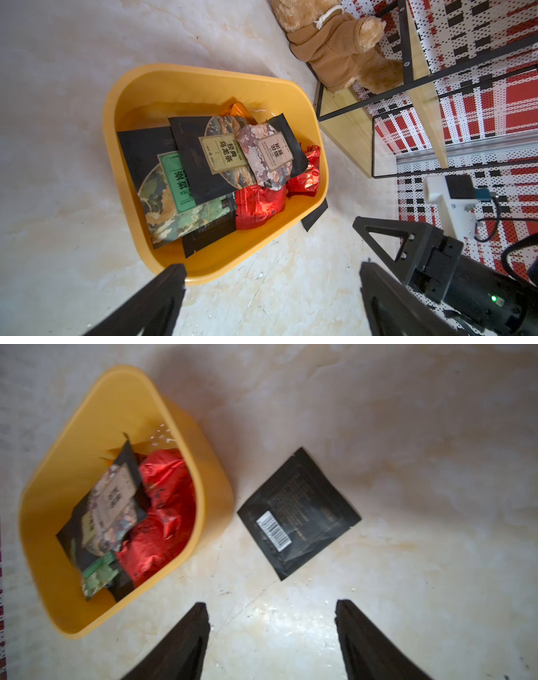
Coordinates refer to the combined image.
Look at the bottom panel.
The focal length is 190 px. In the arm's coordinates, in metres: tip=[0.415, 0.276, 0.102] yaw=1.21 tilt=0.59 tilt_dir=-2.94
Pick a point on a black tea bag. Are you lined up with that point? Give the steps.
Black tea bag: pixel (300, 512)
Where the gripper would land: (301, 570)
Offset right in the picture: about 0.000 m
Offset up in the picture: about 0.051 m
Picture right, in the arm's axes = (cos(yaw), sin(yaw)) = (cos(1.21), sin(1.21)) = (0.353, 0.936)
Picture up, in the arm's axes = (-sin(yaw), cos(yaw)) = (-0.936, 0.353)
Move = offset right * picture right + offset up * picture up = 0.000 * (0.353, 0.936) + 0.051 * (-0.936, 0.353) = (-0.048, 0.018) m
Target = tip + move = (0.415, 0.276) + (-0.048, 0.018) = (0.367, 0.294) m
Length of the move = sqrt((-0.048)^2 + 0.018^2) = 0.051 m
Lined up (within 0.02 m)? 0.051 >= 0.02, so no
